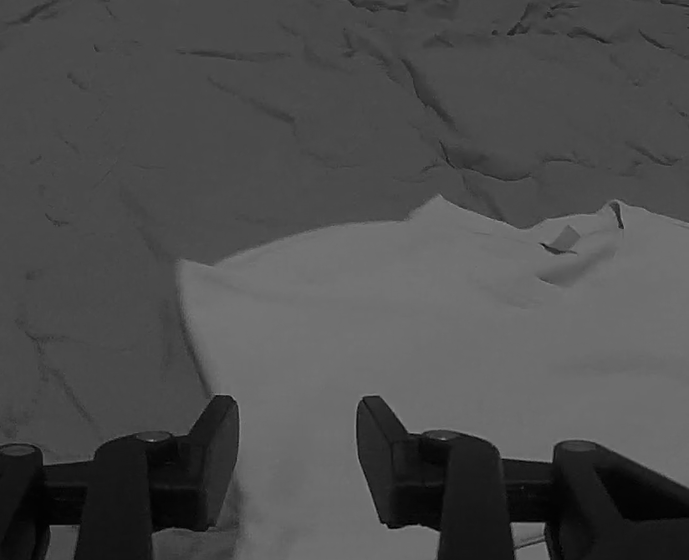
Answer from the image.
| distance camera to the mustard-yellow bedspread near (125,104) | 54.6 centimeters |
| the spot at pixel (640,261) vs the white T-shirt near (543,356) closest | the white T-shirt near (543,356) |
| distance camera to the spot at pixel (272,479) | 28.7 centimeters |
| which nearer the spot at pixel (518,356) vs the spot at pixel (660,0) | the spot at pixel (518,356) |
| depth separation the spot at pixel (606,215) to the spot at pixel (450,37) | 24.1 centimeters |
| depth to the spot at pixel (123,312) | 36.8 centimeters |
